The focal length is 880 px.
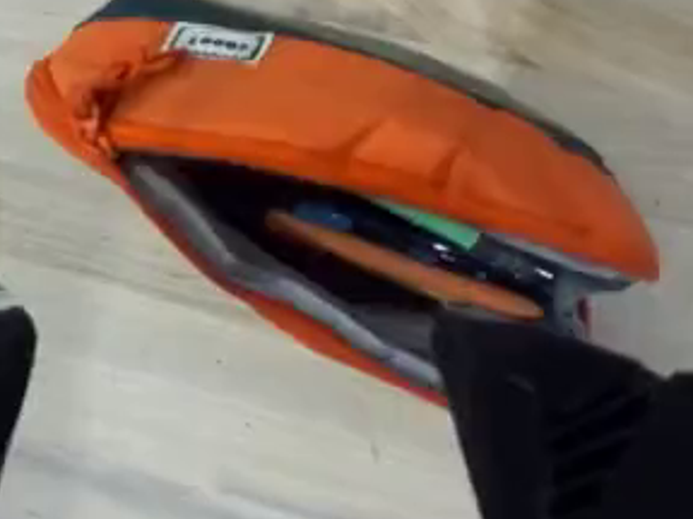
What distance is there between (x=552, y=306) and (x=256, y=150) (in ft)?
0.457

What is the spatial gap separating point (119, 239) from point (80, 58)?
4.06 inches

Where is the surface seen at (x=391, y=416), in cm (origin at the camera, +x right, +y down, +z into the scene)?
(1.9, 7.1, 40.1)

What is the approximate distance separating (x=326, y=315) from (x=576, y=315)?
117 mm

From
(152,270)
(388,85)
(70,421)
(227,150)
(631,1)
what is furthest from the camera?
(70,421)

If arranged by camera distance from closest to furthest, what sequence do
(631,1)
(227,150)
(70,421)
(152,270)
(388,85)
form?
1. (227,150)
2. (388,85)
3. (631,1)
4. (152,270)
5. (70,421)

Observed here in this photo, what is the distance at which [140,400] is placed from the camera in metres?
0.411

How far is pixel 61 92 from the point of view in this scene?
0.957 feet

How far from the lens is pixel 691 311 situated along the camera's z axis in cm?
37.3

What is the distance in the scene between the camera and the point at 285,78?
0.964ft

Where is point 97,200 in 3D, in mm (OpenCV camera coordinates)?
(-111, -26, 382)

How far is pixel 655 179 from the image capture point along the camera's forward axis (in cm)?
35.8

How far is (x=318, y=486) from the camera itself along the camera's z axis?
1.364ft

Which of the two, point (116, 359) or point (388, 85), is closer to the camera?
point (388, 85)

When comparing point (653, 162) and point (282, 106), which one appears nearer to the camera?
point (282, 106)

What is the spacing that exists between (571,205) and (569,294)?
74 mm

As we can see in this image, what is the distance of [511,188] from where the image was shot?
0.273 metres

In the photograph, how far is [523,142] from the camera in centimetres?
29.6

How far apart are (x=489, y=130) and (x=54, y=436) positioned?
0.264 metres

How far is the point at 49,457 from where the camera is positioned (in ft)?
1.398

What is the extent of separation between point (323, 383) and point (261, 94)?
159 millimetres

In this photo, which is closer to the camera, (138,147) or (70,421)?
(138,147)

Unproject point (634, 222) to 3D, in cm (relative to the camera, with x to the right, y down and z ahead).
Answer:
(8.8, -1.2, 29.0)
